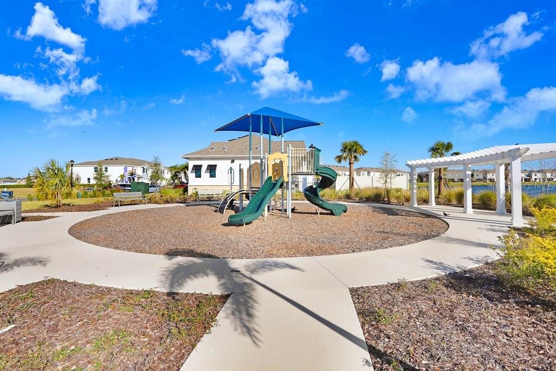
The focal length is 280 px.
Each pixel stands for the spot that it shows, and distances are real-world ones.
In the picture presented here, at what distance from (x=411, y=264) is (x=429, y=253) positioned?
116 centimetres

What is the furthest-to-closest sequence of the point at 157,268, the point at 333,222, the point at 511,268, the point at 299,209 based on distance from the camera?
1. the point at 299,209
2. the point at 333,222
3. the point at 157,268
4. the point at 511,268

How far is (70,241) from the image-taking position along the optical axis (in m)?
7.28

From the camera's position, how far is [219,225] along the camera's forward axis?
10.1 meters

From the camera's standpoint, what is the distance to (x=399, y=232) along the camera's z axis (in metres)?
8.57

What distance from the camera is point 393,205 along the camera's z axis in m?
18.0

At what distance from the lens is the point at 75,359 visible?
2.48 metres

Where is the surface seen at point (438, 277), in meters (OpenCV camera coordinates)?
(2.57, 1.47, 4.44)

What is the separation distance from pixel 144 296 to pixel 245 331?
5.52 ft

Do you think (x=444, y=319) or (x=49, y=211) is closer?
(x=444, y=319)

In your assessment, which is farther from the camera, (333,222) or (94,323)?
(333,222)

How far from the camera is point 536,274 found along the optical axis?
12.3 ft

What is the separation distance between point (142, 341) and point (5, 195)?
58.2 ft

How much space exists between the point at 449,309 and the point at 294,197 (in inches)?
787

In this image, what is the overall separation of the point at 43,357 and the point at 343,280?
143 inches

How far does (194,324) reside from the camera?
10.1ft

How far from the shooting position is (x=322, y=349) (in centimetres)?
260

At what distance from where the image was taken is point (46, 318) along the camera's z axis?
10.5ft

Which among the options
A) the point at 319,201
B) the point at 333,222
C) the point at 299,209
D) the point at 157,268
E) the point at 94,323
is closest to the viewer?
the point at 94,323

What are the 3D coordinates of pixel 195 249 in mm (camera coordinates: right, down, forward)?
(-1923, 1488, 6461)

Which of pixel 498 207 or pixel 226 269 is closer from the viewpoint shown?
pixel 226 269

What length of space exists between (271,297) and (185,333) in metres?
1.18

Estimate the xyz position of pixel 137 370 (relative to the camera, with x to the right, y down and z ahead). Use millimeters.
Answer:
(-1198, 1569, 2365)
